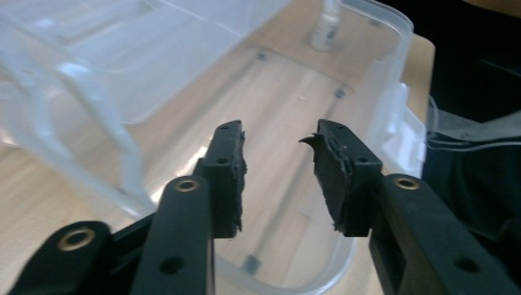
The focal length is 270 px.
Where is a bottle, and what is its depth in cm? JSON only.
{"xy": [326, 28], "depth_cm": 39.0}
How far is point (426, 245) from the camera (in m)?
0.054
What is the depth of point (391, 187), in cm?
7.3
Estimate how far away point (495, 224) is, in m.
0.251
